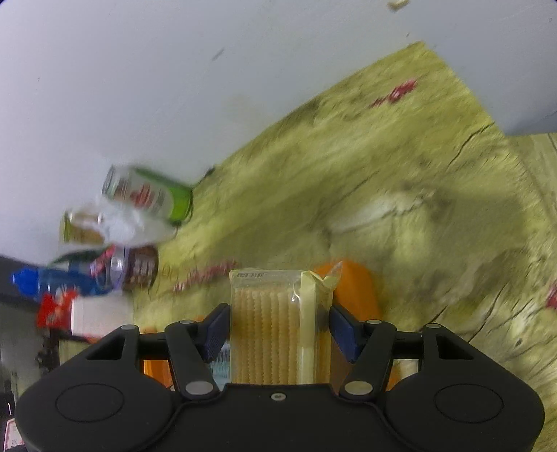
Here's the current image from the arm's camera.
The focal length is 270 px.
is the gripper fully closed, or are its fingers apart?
The fingers are apart, with a gap between them.
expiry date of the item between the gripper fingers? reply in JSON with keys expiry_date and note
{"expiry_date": null, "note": "can't tell from the photo, no date is readable"}
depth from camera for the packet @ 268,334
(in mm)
113
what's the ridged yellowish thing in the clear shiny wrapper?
It looks like a wrapped packet of food, possibly biscuits or crackers.
